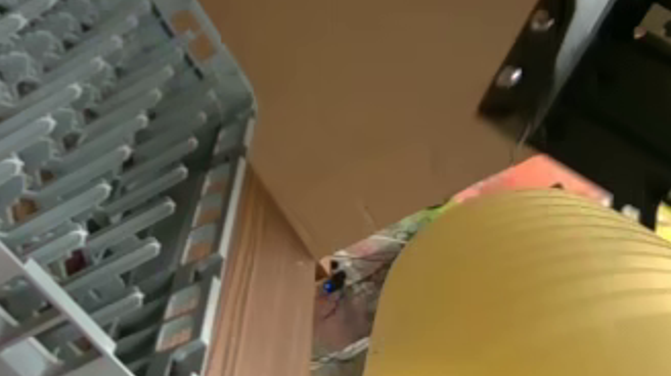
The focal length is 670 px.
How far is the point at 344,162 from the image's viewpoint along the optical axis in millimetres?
915

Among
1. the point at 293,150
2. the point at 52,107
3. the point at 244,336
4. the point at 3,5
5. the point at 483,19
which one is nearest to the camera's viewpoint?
the point at 52,107

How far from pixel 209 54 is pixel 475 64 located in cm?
32.8

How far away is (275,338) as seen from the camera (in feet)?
2.53

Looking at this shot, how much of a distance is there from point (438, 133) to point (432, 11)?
0.17 metres

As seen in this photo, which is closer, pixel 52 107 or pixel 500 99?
pixel 500 99

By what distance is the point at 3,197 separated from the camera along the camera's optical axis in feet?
1.43

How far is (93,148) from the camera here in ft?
1.64

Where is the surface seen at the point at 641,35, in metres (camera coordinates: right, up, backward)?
(0.102, 0.051, -0.220)

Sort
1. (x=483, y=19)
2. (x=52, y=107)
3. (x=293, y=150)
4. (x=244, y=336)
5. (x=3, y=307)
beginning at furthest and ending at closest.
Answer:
(x=293, y=150) → (x=483, y=19) → (x=244, y=336) → (x=52, y=107) → (x=3, y=307)

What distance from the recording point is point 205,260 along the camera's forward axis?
50.0 centimetres

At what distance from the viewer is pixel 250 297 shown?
2.481 feet

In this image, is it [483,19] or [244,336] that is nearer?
[244,336]

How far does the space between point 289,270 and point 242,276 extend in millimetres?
155

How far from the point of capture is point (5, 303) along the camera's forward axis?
0.33 m

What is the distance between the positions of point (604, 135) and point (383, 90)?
0.63m

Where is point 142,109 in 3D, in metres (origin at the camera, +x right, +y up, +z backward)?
(-0.155, 0.063, -0.541)

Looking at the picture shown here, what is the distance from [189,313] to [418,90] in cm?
49.7

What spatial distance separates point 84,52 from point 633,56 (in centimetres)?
42.8

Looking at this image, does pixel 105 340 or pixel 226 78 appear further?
pixel 226 78

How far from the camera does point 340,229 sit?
3.244 feet

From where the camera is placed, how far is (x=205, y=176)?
603 mm

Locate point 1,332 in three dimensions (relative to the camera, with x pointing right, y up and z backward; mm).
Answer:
(-166, -72, -329)
